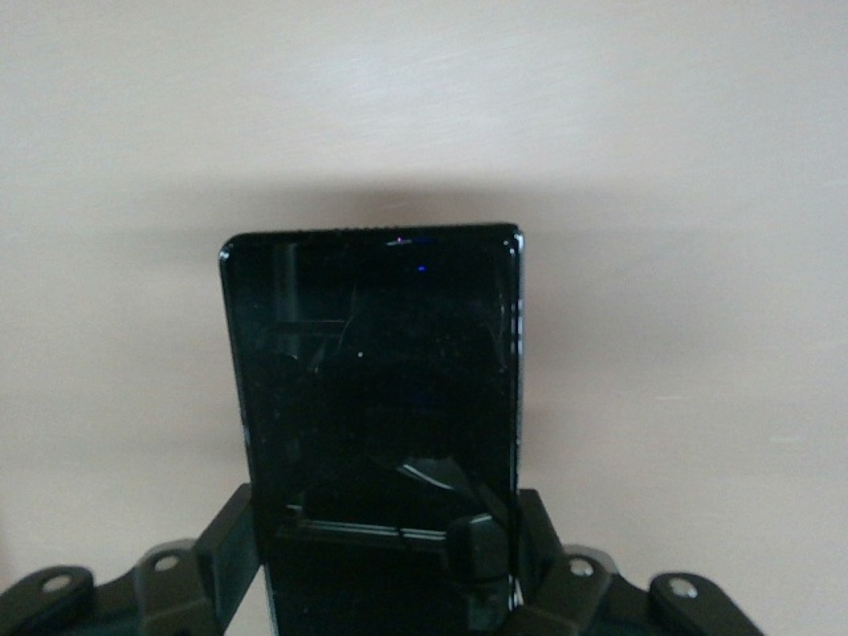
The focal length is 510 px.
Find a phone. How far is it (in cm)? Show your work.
Location: (375, 338)
Endpoints: (245, 431), (518, 429)
Size in pixels = √((518 − 245)² + (431 − 429)²) = 273 px
Actual size ≈ 6.7 cm
Depth = focal length × actual size / size in pixels = 510 × 6.7 / 273 = 12.5 cm
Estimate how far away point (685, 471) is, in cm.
21.7
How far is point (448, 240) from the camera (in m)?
0.111
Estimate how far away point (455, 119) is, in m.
0.177
